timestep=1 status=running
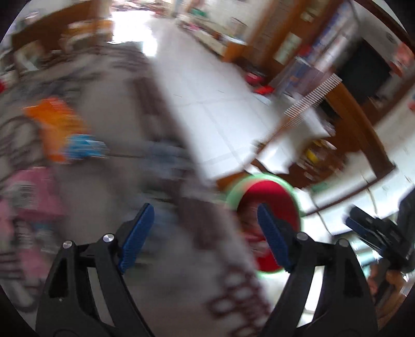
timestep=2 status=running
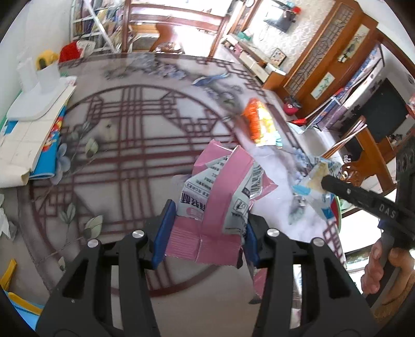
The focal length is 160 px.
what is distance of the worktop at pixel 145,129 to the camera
0.282 m.
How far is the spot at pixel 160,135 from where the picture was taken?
0.286 m.
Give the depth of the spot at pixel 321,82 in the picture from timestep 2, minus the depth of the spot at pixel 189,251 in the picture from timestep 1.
1.500 m.
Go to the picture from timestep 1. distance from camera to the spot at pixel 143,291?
0.137 m.
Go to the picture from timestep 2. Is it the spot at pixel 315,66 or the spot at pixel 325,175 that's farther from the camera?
The spot at pixel 315,66.
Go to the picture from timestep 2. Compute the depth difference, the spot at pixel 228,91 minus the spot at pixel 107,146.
0.203 m.
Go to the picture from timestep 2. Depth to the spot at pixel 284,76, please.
2.195 m.
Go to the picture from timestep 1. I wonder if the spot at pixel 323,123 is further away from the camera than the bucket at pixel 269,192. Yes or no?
Yes.
